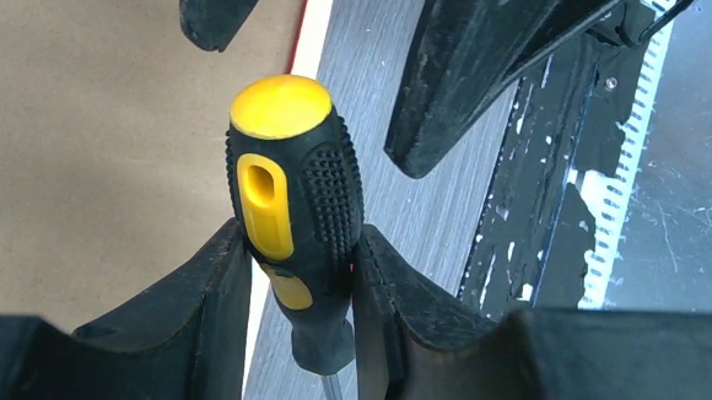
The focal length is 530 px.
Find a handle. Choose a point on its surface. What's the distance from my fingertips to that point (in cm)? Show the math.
Where the fingertips would meet: at (297, 230), depth: about 14.9 cm
Handle: at (296, 176), depth: about 10.3 cm
Forward = object depth - fingertip depth = 10.3 - 14.9 = -4.6 cm
Right of the fingertips: about 0.0 cm
Down from the fingertips: about -1.6 cm
Straight-line distance = sqrt(forward^2 + right^2 + down^2) = sqrt((-4.6)^2 + 0.0^2 + (-1.6)^2) = 4.9 cm
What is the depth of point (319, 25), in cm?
31.7
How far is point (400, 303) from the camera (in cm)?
8.5
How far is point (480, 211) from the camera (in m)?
0.374
